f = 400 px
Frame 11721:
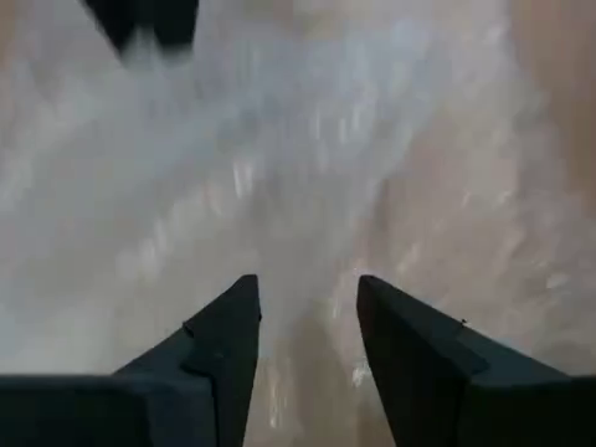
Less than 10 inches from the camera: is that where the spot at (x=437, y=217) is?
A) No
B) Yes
B) Yes
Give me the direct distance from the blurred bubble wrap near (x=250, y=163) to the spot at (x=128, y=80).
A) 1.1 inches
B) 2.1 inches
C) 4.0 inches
C) 4.0 inches
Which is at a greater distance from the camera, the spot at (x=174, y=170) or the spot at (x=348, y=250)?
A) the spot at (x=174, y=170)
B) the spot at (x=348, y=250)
A) the spot at (x=174, y=170)
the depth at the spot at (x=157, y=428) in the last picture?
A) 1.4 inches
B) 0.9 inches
A) 1.4 inches
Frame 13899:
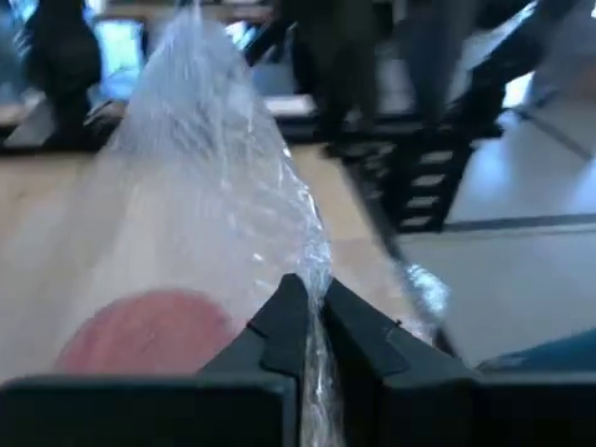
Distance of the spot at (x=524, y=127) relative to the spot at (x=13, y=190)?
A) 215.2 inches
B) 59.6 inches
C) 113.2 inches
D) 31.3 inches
C) 113.2 inches
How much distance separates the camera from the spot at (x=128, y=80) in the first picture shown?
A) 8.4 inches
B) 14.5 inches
A) 8.4 inches
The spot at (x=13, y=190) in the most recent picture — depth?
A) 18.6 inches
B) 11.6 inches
A) 18.6 inches
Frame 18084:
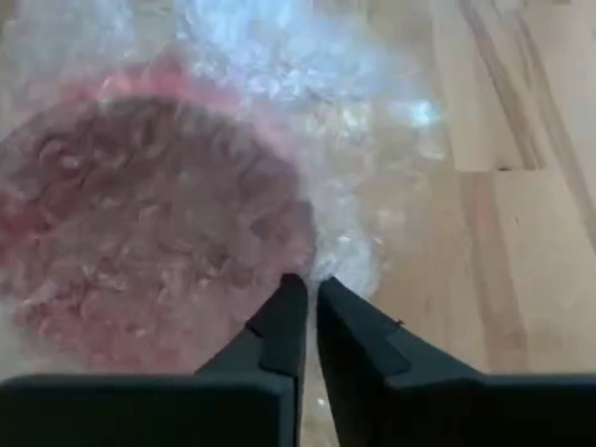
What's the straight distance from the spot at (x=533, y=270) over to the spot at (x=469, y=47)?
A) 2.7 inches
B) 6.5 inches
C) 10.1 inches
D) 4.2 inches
B) 6.5 inches
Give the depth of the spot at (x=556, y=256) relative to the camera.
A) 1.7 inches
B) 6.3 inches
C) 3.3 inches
B) 6.3 inches
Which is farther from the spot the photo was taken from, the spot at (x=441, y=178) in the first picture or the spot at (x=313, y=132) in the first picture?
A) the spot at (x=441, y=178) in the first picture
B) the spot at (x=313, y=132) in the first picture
B) the spot at (x=313, y=132) in the first picture
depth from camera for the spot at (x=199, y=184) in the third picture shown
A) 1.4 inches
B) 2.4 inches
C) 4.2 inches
C) 4.2 inches
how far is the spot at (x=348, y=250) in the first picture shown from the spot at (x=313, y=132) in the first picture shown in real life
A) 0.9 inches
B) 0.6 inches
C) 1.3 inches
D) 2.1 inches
D) 2.1 inches
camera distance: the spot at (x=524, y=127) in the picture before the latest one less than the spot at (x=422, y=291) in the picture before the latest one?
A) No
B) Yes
A) No
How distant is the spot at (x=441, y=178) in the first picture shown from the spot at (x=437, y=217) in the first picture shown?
0.6 inches
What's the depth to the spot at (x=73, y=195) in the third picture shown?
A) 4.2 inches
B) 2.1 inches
A) 4.2 inches
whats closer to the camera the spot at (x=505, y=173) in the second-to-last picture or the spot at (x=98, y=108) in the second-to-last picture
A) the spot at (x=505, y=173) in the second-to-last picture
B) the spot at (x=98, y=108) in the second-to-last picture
B) the spot at (x=98, y=108) in the second-to-last picture
